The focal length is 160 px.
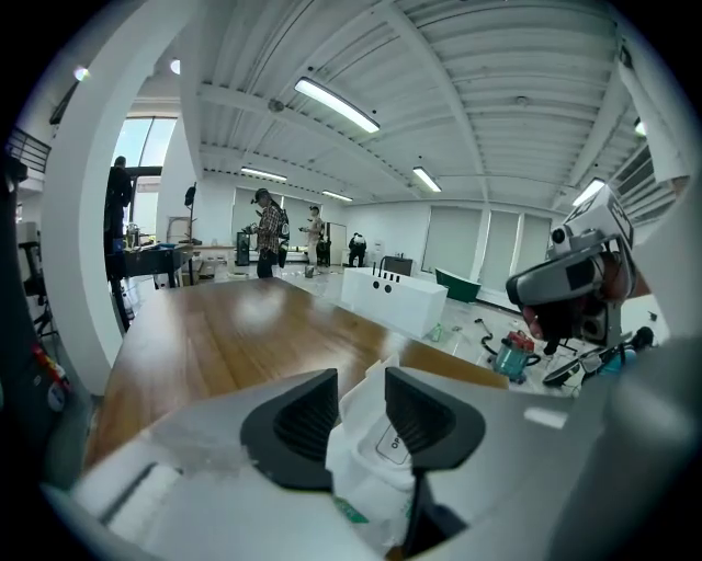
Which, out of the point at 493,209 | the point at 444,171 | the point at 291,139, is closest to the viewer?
the point at 291,139

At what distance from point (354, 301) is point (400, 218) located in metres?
3.544

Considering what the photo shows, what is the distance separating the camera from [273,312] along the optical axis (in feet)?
1.458

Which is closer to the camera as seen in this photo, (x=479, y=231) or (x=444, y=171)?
(x=444, y=171)

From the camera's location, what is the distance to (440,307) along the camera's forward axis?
2143 millimetres

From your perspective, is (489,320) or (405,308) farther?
(489,320)

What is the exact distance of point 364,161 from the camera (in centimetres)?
273.6

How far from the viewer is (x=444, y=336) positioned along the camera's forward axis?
6.462 feet

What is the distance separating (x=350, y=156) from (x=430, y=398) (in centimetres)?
400.3

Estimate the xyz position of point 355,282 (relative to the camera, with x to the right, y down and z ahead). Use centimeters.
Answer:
(0.3, -5.7, 257.6)

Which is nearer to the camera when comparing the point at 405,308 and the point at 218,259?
the point at 405,308

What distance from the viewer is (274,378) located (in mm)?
231

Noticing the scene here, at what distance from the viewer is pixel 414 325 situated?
6.491 ft

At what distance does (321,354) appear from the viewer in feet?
1.014

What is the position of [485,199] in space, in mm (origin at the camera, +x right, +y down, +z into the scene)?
(3194, -2127, 3215)

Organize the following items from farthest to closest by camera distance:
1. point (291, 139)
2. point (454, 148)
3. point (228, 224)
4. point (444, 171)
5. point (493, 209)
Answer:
point (228, 224) > point (493, 209) > point (444, 171) > point (291, 139) > point (454, 148)

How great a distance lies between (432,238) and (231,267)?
4.873 metres

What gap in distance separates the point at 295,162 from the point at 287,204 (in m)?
1.773

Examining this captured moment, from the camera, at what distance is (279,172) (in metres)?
3.637

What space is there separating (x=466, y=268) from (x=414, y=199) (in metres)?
2.527

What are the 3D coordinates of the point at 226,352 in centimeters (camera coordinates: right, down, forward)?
(-24.7, 12.8, 25.8)

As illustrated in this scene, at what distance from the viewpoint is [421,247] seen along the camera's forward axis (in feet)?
15.327

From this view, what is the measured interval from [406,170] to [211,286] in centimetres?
404.6
